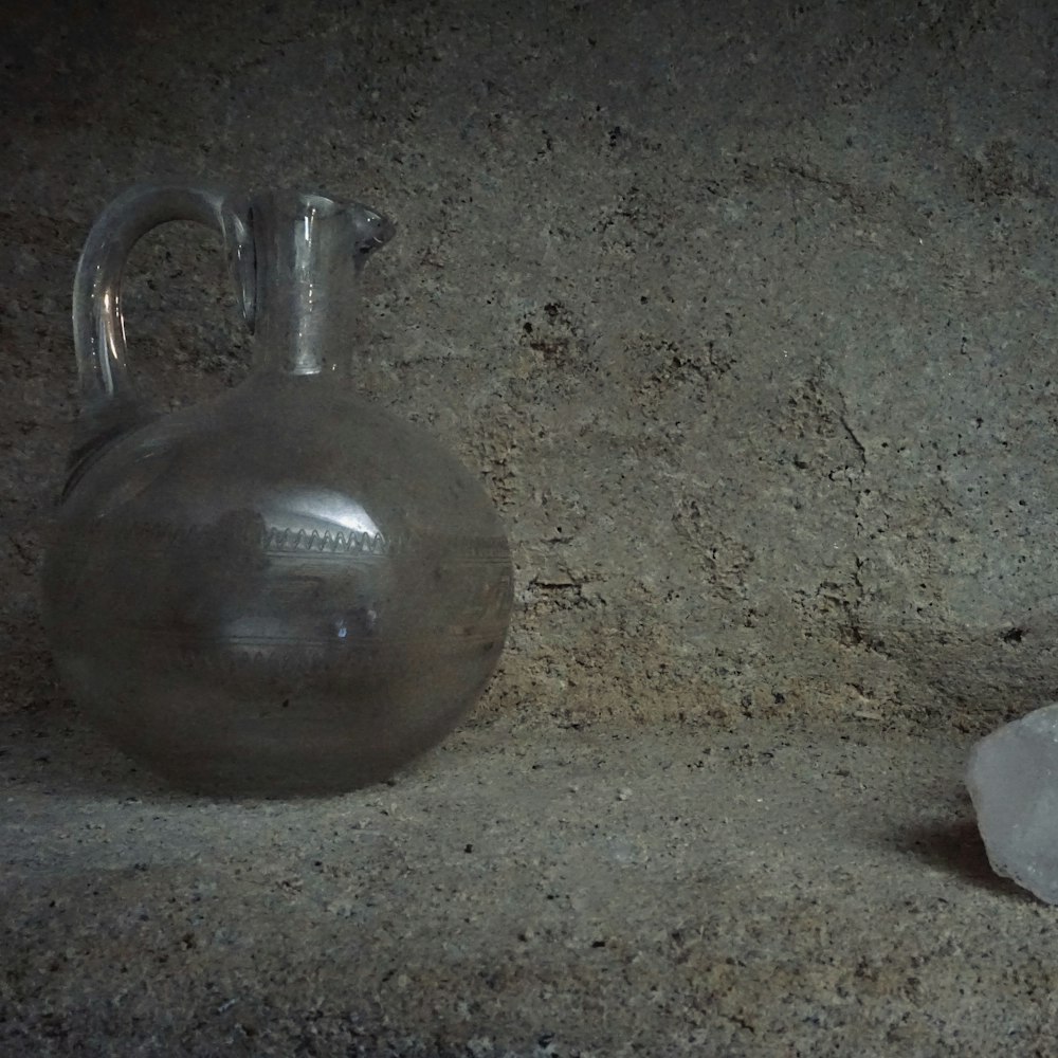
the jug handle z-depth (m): 0.590
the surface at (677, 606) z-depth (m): 0.680
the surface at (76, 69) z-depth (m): 0.671
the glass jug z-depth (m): 0.526
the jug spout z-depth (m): 0.579
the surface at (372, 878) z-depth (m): 0.497
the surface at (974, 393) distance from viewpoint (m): 0.674
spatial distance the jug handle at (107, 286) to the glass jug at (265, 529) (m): 0.122
